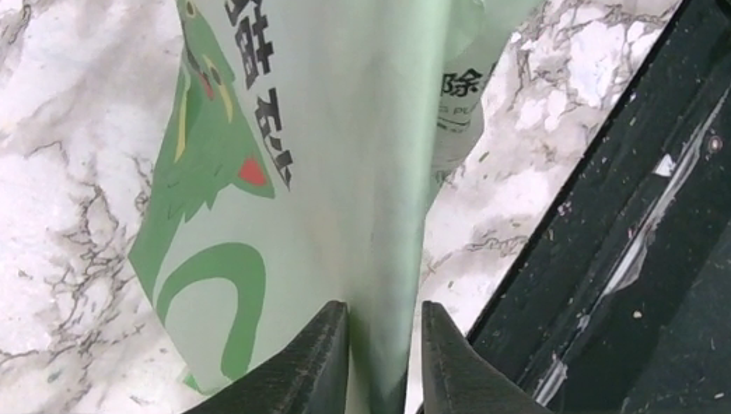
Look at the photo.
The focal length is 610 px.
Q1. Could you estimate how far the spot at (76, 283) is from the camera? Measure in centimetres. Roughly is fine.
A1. ~32 cm.

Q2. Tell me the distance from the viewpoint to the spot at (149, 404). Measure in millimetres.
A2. ~333 mm.

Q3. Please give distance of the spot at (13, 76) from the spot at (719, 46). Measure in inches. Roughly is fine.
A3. ~17 in.

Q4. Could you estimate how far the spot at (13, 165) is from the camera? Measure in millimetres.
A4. ~314 mm.

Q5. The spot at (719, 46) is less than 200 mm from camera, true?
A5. No.

